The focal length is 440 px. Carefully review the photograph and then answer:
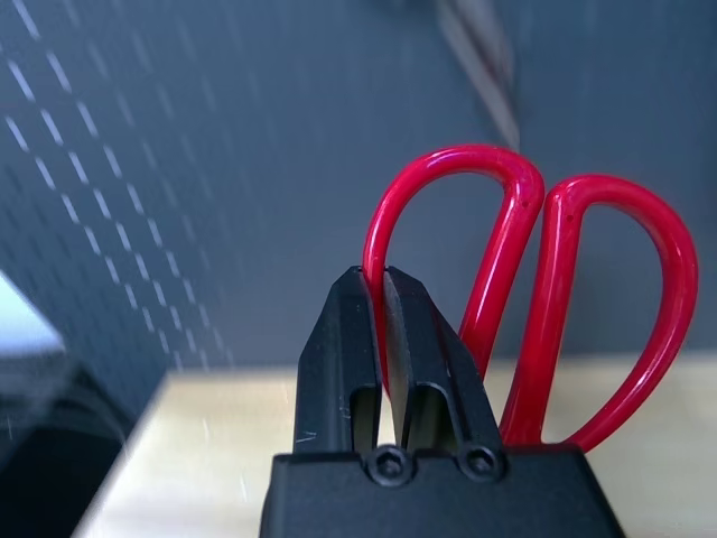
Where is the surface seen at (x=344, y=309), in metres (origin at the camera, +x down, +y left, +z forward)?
(0.009, 0.003, 0.102)

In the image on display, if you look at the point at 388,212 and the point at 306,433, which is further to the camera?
the point at 388,212

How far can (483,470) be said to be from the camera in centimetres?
6.3

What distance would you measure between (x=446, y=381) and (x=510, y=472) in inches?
0.85

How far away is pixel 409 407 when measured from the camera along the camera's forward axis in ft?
0.271

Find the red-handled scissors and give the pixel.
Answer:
(553, 269)

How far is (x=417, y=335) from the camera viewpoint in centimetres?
9.2

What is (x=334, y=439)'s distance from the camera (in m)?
0.071

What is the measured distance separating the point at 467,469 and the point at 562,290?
6.6 centimetres

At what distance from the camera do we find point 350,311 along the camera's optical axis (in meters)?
0.102

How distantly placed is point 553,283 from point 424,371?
0.049 metres

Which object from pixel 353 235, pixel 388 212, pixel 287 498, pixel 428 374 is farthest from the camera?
pixel 353 235

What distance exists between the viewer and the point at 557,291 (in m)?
0.111

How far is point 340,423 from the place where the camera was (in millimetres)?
74

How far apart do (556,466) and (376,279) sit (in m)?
0.069

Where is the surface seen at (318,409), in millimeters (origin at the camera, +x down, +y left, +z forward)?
(24, 7, 77)

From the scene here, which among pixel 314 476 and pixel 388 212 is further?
pixel 388 212

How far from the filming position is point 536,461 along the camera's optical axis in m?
0.063
